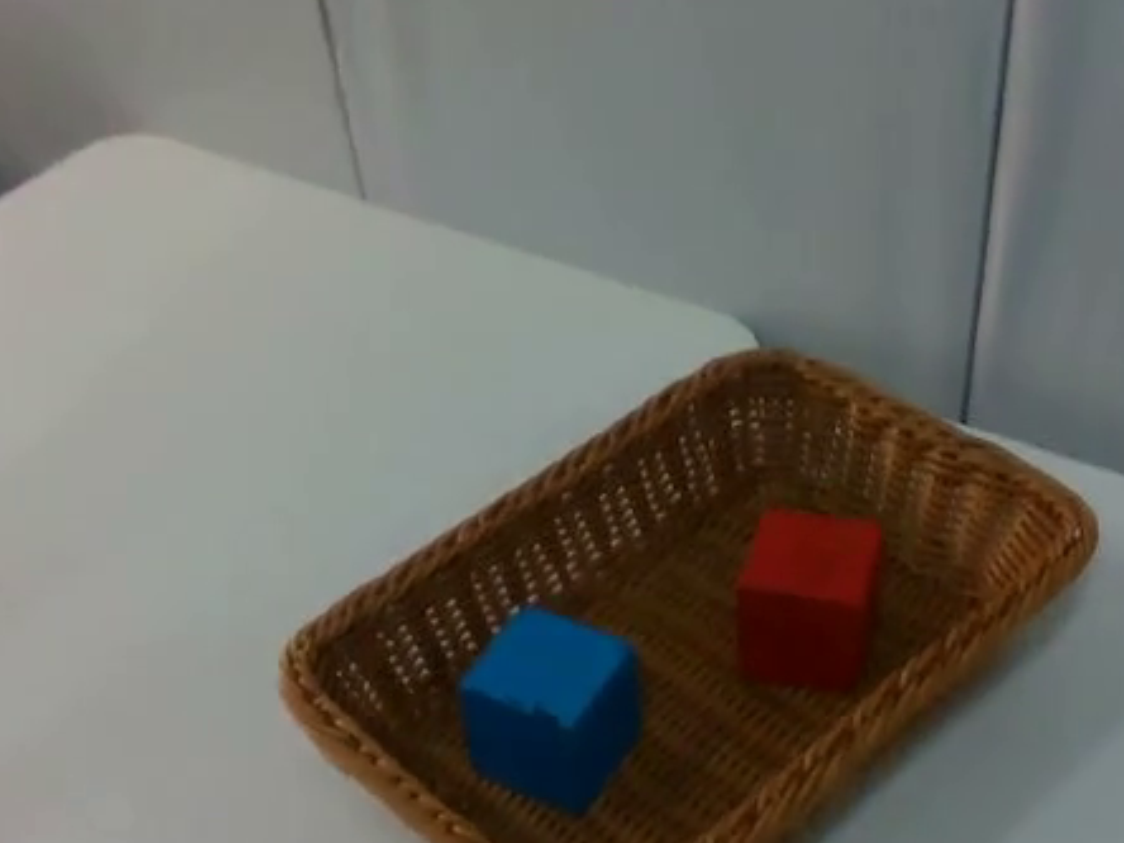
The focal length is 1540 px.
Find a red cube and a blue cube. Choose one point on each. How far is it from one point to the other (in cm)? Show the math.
Red cube: at (808, 573), depth ≈ 59.8 cm
Blue cube: at (555, 692), depth ≈ 56.2 cm
Offset across the image ≈ 10.7 cm
Depth offset = 59.8 − 56.2 = 3.6 cm
Straight-line distance = √(offset across the image² + depth offset²) = √(10.7² + 3.6²) = 11.3 cm
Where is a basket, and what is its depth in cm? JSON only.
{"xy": [624, 540], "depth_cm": 67.7}
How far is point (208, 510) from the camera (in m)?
0.752
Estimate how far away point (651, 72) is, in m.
0.764
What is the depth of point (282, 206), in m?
0.958
